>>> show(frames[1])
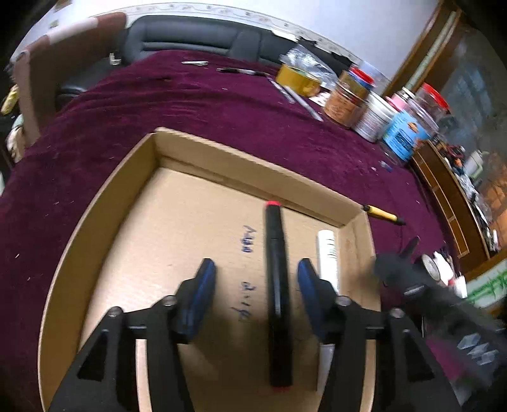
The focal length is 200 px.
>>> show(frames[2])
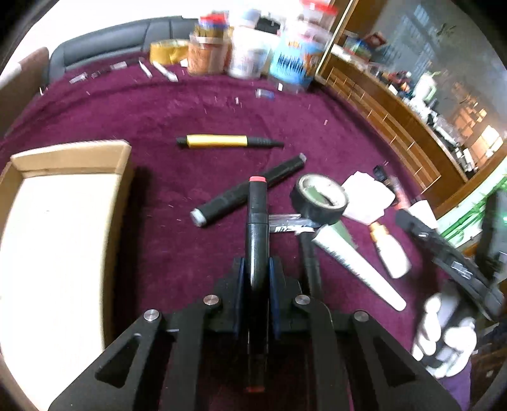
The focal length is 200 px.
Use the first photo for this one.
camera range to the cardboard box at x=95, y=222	3.6 in
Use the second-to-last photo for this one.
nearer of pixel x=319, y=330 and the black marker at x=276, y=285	Pixel x=319, y=330
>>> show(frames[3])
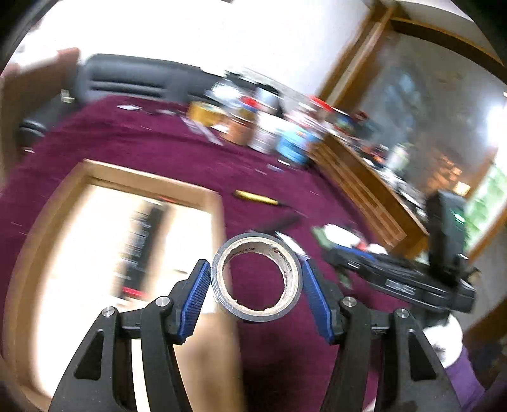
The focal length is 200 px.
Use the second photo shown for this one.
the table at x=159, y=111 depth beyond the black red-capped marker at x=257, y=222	3.8 in
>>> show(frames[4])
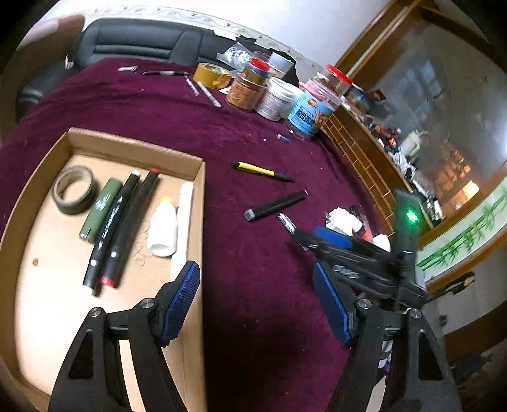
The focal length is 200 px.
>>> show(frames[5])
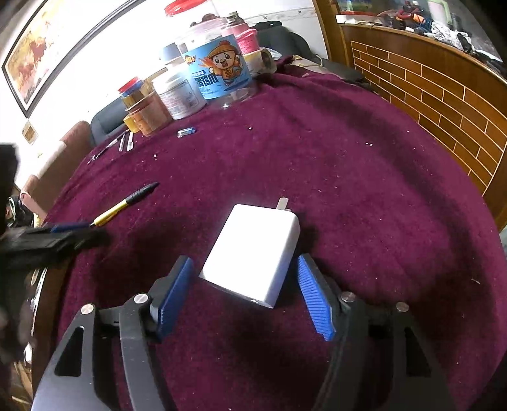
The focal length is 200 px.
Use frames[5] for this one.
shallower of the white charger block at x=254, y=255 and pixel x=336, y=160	The white charger block at x=254, y=255
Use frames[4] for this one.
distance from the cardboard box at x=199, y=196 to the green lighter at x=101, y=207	4.3 in
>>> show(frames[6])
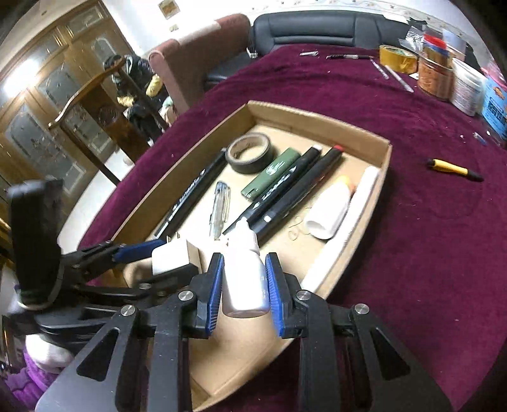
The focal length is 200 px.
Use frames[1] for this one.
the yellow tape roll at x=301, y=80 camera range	14.1 in
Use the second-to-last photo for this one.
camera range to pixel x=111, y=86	45.1 in
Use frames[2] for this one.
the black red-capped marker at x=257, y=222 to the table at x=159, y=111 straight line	8.7 in
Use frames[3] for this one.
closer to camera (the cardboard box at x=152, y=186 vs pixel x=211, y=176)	The cardboard box at x=152, y=186
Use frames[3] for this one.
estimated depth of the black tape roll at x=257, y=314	3.8 in
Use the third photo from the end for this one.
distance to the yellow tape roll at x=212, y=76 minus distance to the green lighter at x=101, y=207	10.7 in
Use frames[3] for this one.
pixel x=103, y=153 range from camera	10.4 in
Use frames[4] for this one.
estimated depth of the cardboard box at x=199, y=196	7.9 in
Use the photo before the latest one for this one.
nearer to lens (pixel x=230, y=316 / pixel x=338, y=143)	Pixel x=230, y=316
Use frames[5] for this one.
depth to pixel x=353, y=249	4.6 in
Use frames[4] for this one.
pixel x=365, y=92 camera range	37.7 in
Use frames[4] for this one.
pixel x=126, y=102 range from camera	10.4 in
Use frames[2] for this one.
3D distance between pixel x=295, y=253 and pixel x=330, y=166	5.7 in
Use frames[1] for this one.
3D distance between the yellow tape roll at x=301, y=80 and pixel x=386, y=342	18.7 in
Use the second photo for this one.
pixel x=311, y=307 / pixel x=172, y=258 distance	4.2 in
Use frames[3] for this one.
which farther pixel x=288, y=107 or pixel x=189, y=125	Pixel x=288, y=107
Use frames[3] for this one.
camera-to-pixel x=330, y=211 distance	19.3 in
